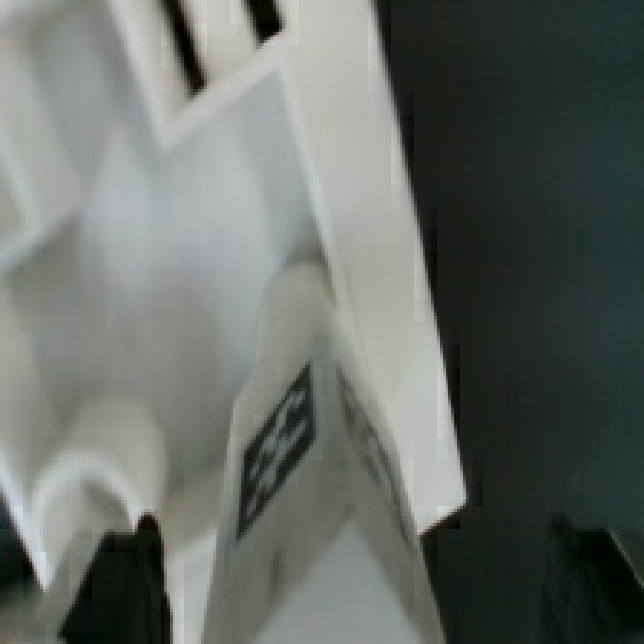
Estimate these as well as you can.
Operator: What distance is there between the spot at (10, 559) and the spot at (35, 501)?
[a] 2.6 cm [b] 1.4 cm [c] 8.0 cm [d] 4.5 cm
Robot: [d]
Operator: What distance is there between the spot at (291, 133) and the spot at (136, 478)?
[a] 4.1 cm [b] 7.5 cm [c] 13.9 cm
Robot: [b]
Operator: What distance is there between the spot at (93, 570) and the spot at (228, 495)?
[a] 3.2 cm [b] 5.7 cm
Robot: [a]
